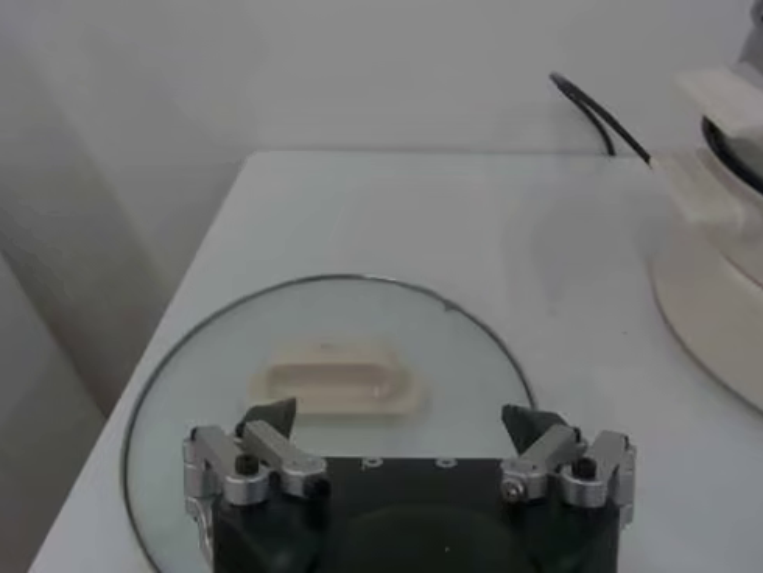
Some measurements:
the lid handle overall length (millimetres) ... 111
